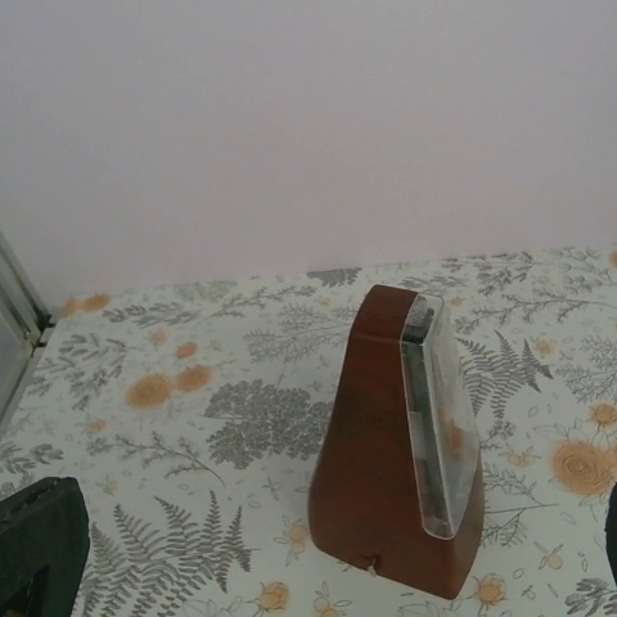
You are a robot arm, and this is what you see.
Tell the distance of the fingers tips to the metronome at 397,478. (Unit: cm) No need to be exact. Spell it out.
twenty-one centimetres
